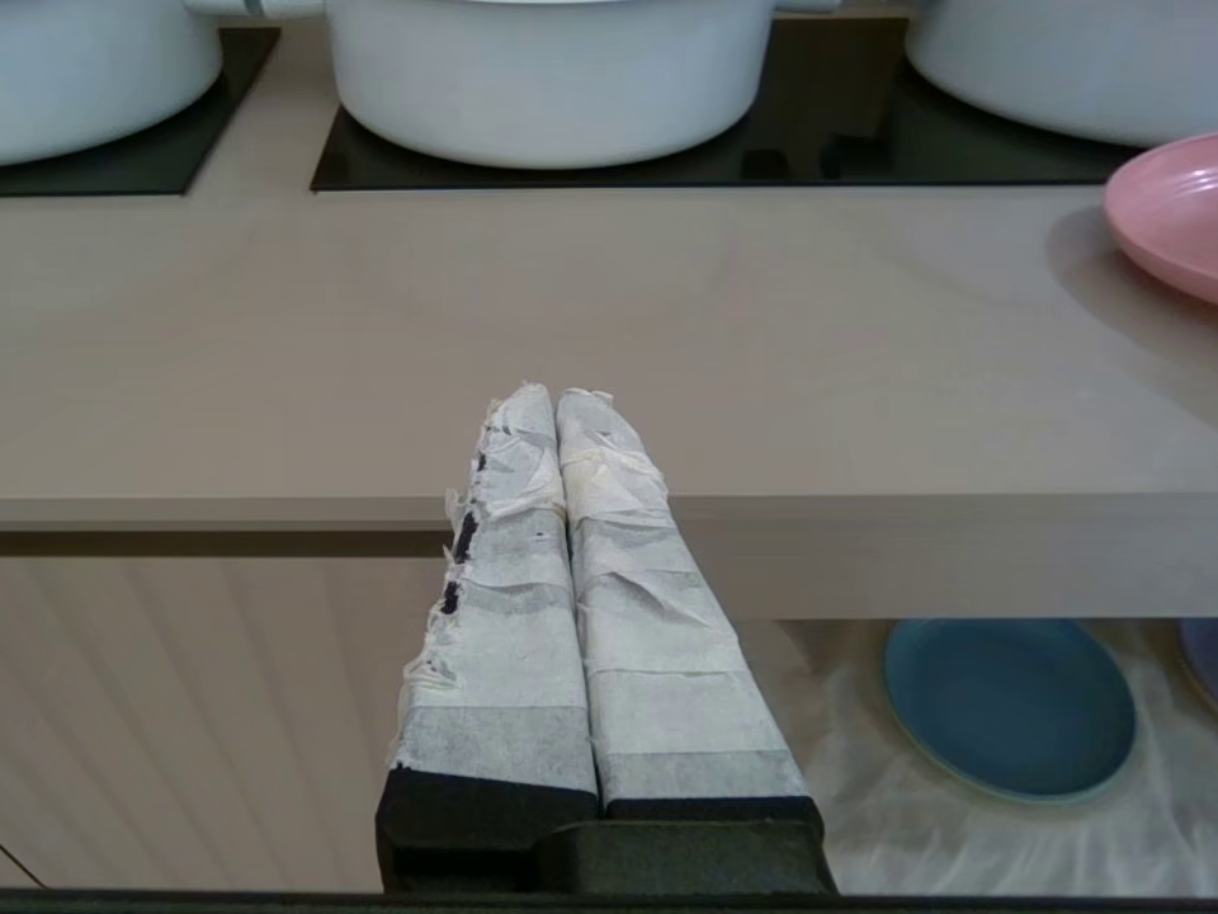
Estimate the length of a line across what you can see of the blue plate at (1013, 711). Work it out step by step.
True span: about 19.2 cm
Edge pixels: (893, 711), (1136, 711)
Span in the image = 1136 - 893 = 243 px
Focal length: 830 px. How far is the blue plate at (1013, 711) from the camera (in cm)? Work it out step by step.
Depth = focal length * true span / span in the image = 830 * 19.2 / 243 = 65.6 cm
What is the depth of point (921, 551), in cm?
35.2
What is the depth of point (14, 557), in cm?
34.8
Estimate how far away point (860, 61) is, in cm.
65.9
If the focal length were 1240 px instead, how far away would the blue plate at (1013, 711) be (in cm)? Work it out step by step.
Depth = focal length * true span / span in the image = 1240 * 19.2 / 243 = 98.0 cm
